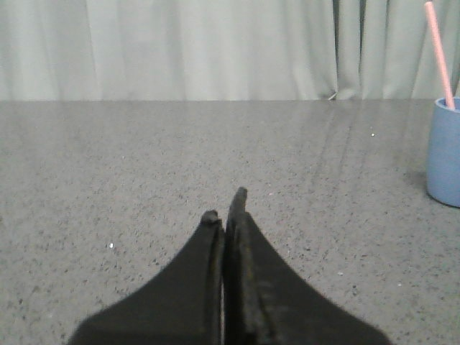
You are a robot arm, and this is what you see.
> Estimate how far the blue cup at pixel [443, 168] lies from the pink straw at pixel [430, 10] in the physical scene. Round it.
17 centimeters
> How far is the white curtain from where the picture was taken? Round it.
72 centimeters
